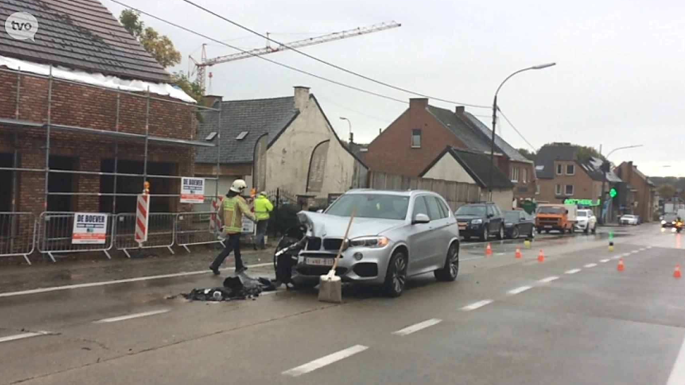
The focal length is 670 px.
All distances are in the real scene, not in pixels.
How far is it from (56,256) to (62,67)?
4.57 meters

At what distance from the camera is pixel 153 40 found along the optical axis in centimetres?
3374

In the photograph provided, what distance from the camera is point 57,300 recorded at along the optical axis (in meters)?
9.44

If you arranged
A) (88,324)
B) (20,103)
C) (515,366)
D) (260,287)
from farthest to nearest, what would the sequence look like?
(20,103)
(260,287)
(88,324)
(515,366)

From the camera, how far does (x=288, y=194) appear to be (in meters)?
28.8

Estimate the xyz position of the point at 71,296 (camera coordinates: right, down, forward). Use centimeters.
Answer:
(-403, 155, 988)

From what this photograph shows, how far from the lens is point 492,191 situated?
47.8 meters

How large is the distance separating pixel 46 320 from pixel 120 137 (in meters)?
8.71

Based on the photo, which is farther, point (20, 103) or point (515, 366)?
point (20, 103)

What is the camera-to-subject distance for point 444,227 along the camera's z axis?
41.6 feet

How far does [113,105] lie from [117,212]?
10.6 ft

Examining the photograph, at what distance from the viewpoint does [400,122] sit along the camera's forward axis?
188 ft

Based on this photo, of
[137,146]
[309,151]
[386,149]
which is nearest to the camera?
[137,146]

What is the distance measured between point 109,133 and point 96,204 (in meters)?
2.02

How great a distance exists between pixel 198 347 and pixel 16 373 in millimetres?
1740

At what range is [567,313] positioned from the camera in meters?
9.69

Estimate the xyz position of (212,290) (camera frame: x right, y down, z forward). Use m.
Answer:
(-1.94, 1.46, 9.91)

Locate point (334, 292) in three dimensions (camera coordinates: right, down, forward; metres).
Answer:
(-0.12, 1.46, 9.76)

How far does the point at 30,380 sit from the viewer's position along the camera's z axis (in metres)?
5.47

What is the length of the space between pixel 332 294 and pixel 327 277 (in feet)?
0.81

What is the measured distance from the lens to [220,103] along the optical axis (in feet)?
72.9

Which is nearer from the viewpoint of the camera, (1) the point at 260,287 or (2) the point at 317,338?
(2) the point at 317,338

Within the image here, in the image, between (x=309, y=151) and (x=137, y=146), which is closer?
(x=137, y=146)
